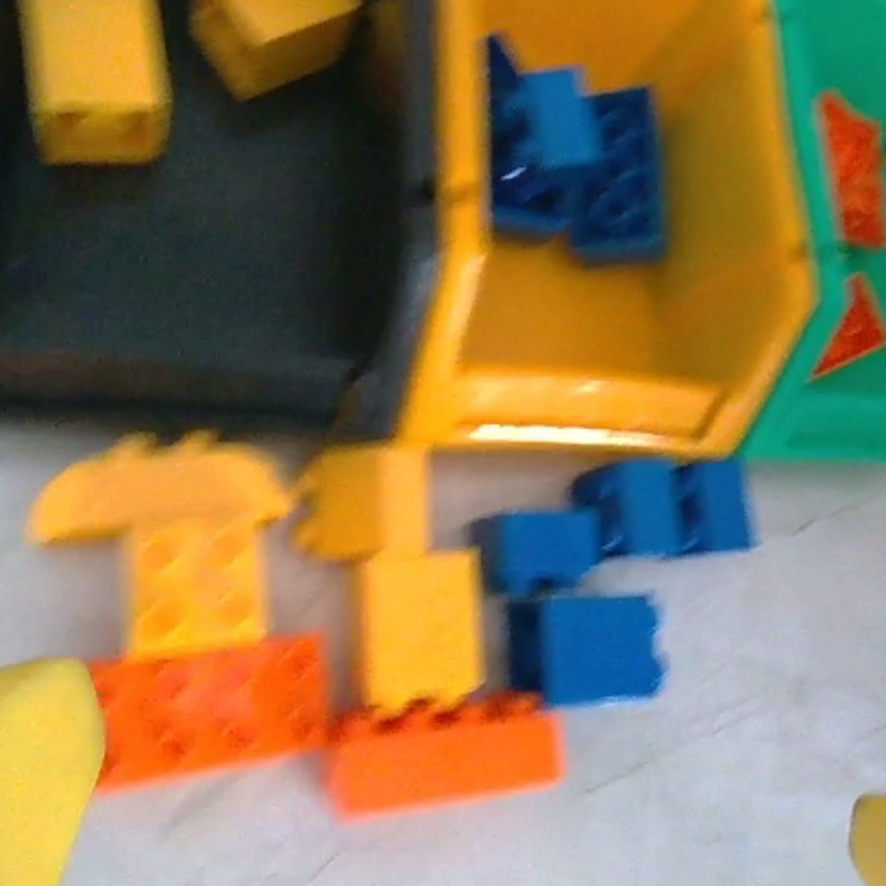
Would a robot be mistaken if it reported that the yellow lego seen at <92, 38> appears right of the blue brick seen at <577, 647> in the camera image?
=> Yes
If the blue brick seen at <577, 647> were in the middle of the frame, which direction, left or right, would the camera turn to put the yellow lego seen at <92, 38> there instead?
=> Left
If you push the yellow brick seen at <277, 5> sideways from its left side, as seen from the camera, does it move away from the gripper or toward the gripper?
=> Toward the gripper
